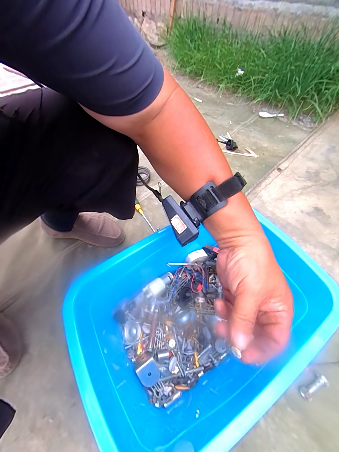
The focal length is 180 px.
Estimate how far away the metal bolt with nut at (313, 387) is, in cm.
38.6
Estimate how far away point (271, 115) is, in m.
0.973
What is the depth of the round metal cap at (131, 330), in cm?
42.6
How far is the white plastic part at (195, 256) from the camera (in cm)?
47.3
